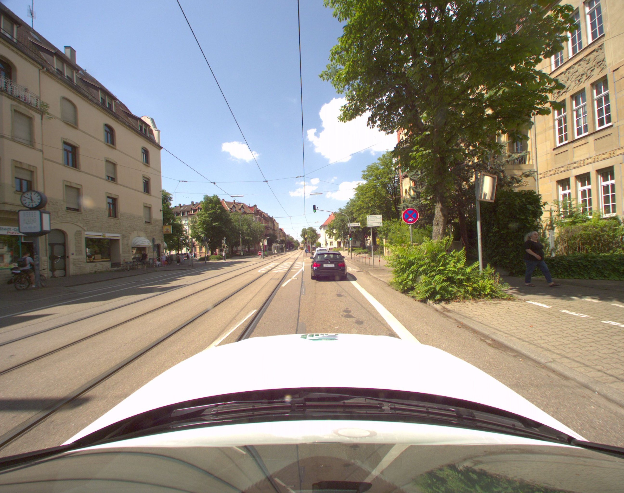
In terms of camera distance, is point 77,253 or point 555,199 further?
point 77,253

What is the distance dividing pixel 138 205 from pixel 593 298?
111ft

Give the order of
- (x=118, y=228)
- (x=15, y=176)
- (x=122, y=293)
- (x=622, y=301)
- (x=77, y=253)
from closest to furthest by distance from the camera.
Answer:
(x=622, y=301), (x=122, y=293), (x=15, y=176), (x=77, y=253), (x=118, y=228)

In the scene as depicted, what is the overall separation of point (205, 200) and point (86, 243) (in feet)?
99.5

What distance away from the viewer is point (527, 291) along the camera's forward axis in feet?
20.9

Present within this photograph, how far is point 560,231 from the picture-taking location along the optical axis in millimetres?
10705

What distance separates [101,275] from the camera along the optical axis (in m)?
18.5

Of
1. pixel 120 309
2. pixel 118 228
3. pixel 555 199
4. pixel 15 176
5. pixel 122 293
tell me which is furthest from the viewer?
pixel 118 228

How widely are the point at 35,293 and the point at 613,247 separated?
27.0 meters

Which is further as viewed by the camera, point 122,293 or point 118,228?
point 118,228

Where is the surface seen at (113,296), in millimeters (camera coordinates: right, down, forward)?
(-8377, 2086, 9661)

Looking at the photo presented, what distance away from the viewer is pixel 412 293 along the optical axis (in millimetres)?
7192

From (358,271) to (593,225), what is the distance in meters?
10.7

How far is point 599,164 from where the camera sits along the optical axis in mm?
10749

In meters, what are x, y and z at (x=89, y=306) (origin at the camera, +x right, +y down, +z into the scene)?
(-7.42, 2.00, 7.66)

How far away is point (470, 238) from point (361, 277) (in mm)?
8065

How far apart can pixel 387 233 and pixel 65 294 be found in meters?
23.1

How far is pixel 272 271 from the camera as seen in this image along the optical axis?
16.6 m

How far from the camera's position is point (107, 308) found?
700cm

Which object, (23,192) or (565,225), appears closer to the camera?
(565,225)

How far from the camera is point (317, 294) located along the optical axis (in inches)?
304

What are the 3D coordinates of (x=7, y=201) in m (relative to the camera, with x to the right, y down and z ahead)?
(-17.98, -2.51, 13.58)

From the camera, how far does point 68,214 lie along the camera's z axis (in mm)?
18151
